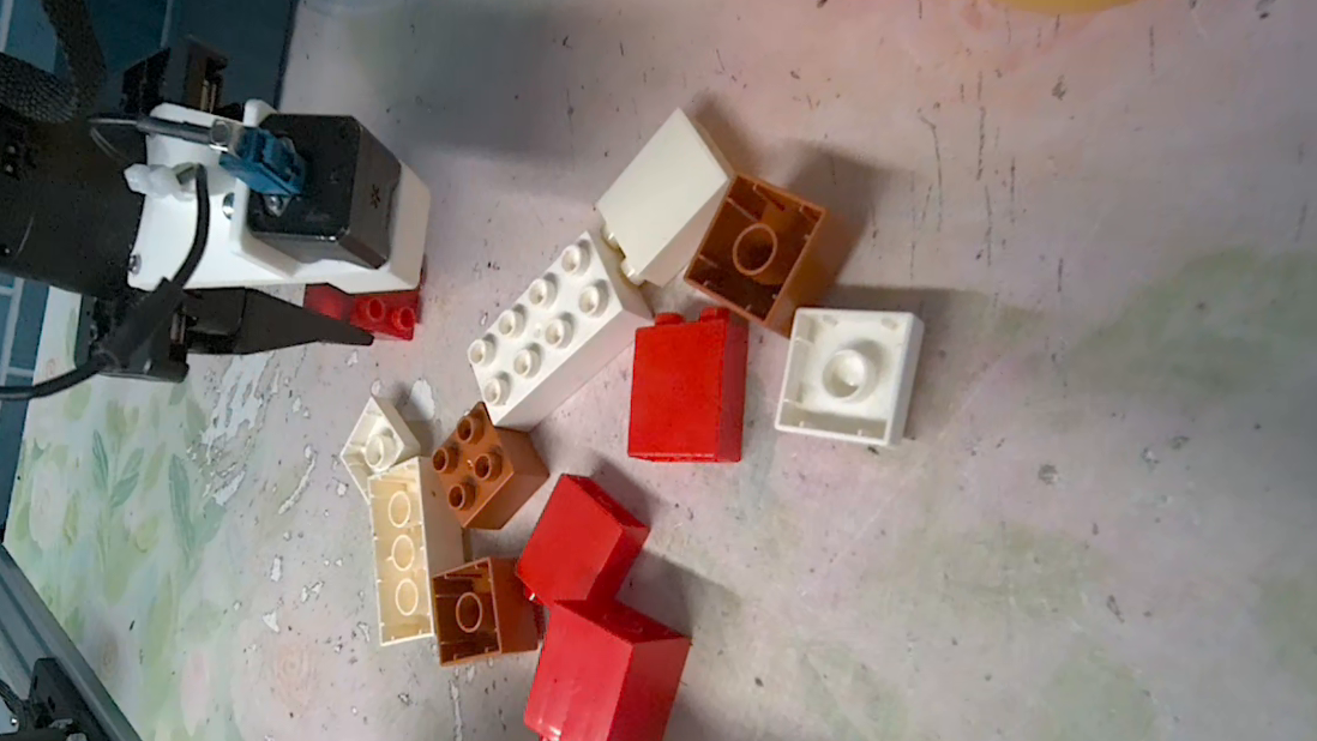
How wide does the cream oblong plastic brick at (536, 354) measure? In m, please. Approximately 0.04 m.
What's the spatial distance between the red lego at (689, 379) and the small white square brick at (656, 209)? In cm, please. Straight line: 5 cm.
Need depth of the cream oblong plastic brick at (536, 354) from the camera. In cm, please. 28 cm.
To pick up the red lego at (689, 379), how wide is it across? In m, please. roughly 0.03 m
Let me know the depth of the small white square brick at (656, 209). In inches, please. 10 in.
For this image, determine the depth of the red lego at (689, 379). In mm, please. Looks like 243 mm.
